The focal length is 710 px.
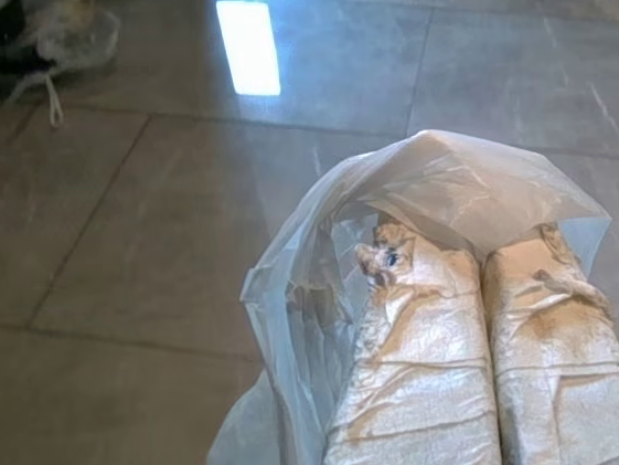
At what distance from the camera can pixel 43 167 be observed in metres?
1.13

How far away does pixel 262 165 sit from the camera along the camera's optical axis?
3.564 ft

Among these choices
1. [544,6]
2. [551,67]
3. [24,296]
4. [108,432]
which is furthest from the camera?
[544,6]

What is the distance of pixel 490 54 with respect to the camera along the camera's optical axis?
3.990 ft

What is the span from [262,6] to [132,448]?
88.0 centimetres

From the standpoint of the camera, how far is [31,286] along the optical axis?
3.214ft

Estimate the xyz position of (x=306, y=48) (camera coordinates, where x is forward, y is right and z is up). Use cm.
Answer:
(127.1, -0.4, 32.8)

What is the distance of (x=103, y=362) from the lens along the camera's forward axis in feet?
2.92

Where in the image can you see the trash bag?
[316, 298]

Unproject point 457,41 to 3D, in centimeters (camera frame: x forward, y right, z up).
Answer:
(124.9, 26.6, 34.4)

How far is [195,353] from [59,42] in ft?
2.01

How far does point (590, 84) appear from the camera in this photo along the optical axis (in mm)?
1138

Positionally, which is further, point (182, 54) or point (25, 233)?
point (182, 54)

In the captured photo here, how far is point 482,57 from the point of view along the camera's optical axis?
1.21 metres

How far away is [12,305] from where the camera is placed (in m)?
0.96

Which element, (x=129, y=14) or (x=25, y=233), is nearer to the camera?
(x=25, y=233)

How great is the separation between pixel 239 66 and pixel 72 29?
0.890 ft

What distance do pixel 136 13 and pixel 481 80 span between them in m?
0.67
